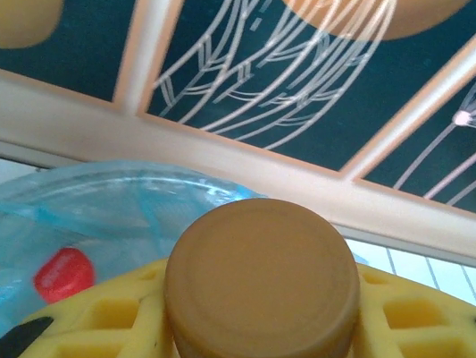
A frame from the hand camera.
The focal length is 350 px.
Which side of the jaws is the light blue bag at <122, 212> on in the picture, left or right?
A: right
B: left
B
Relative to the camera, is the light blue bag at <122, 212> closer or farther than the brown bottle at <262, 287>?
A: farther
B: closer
A
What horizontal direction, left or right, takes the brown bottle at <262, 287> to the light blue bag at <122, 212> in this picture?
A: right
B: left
B
